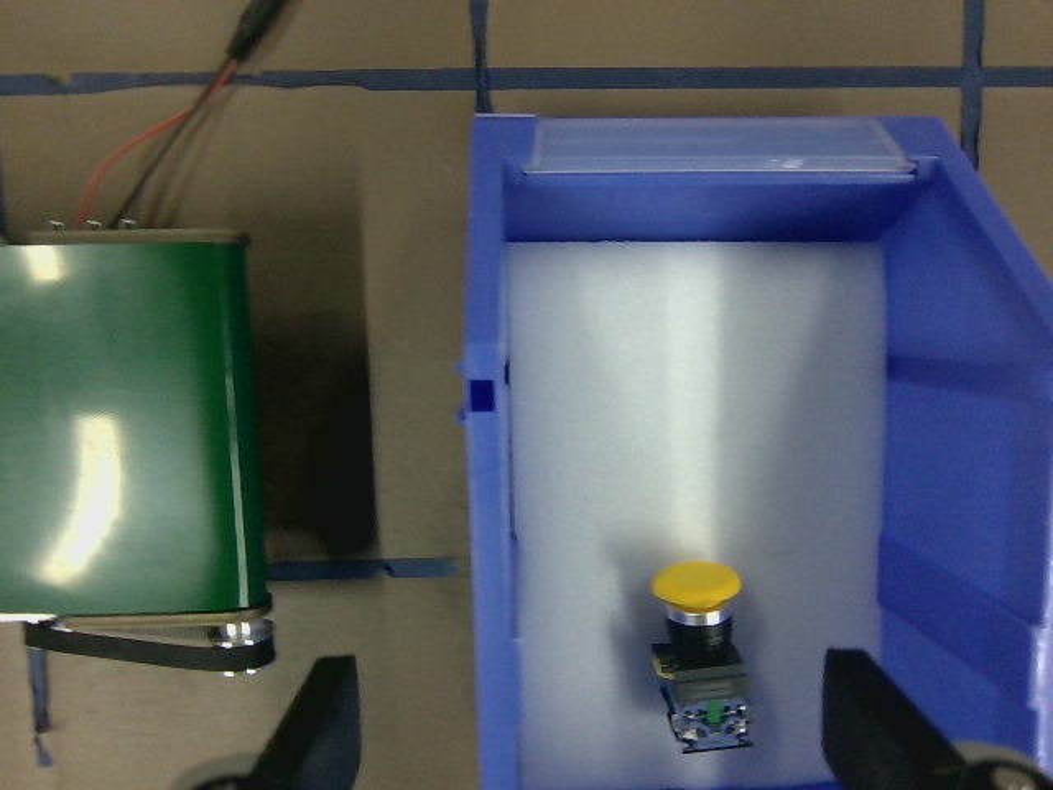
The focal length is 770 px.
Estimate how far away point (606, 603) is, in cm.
35.9
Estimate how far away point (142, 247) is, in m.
0.301
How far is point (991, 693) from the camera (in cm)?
28.3
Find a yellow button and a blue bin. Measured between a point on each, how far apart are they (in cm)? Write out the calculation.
Yellow button: at (696, 588), depth ≈ 33.4 cm
Blue bin: at (963, 563), depth ≈ 29.9 cm
Gap in the image plane ≈ 9.9 cm
Depth gap = 33.4 - 29.9 = 3.5 cm
Distance = √(gap in the image plane² + depth gap²) = √(9.9² + 3.5²) = 10.5 cm
